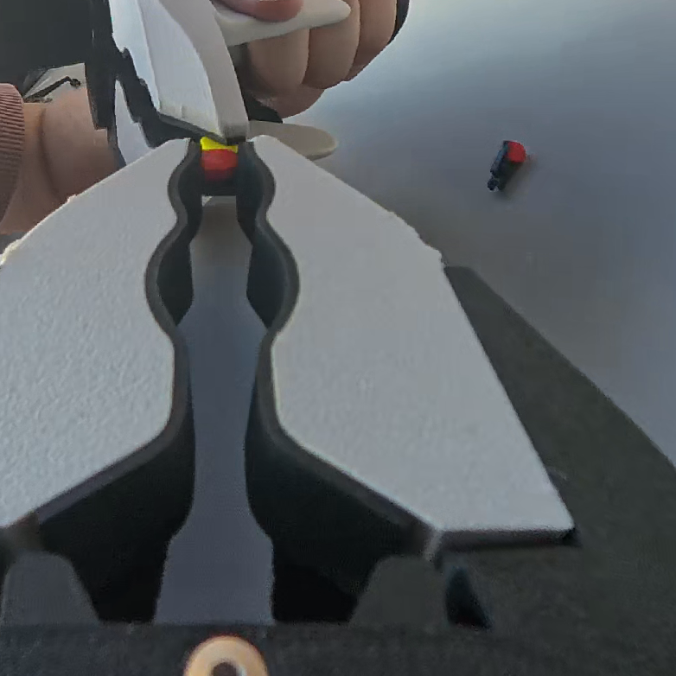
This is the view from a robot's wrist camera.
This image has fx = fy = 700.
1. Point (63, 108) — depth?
~43.3 cm.
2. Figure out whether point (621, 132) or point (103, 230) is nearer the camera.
Point (103, 230).
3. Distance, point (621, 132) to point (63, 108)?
~34.4 cm.
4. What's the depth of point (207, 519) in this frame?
~29.7 cm.
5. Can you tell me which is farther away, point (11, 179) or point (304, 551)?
Point (11, 179).
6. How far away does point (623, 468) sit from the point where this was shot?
~7.9 cm.
